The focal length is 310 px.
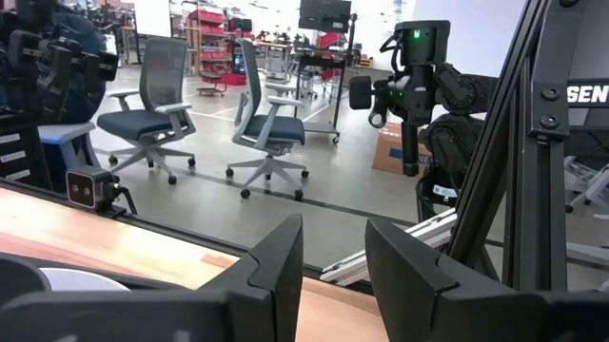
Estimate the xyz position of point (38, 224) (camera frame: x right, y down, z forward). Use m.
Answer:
(-0.329, 0.062, 0.373)

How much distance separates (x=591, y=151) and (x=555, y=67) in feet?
0.200

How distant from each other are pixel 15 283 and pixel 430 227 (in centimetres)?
33.5

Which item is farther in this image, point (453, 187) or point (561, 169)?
point (453, 187)

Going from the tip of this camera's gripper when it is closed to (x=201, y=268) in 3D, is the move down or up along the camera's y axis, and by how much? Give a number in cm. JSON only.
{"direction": "down", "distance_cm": 8.9}

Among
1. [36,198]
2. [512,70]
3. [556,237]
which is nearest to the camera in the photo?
[556,237]

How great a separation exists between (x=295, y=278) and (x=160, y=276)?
0.305 metres

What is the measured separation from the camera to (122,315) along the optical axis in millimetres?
35

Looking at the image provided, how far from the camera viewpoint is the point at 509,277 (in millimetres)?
163

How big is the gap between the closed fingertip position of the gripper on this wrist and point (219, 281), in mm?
56

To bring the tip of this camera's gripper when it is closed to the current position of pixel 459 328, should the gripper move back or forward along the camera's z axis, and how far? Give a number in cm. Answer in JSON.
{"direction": "back", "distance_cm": 5.8}

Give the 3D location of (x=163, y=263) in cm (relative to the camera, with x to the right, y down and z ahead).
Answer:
(-16.3, 10.1, 34.8)

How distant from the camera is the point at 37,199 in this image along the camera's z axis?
0.417 meters

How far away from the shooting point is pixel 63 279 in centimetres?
27.0

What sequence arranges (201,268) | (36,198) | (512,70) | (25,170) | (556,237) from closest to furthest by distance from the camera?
1. (556,237)
2. (512,70)
3. (201,268)
4. (36,198)
5. (25,170)

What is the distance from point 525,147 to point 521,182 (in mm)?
22

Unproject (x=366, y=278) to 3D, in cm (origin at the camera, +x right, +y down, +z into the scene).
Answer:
(6.6, 11.5, 34.0)

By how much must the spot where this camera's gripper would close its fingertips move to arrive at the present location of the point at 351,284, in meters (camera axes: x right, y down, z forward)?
(0.040, 0.104, 0.234)

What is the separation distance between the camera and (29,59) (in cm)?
65.9

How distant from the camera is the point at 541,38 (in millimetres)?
188

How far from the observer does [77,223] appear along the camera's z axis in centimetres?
38.4

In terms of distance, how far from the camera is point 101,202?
15.81 inches

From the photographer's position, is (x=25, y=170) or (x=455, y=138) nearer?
(x=455, y=138)

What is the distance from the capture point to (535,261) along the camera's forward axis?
152 millimetres

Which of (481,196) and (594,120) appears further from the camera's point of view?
(481,196)

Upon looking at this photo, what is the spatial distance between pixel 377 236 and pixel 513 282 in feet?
0.382

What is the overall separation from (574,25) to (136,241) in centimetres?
44.7
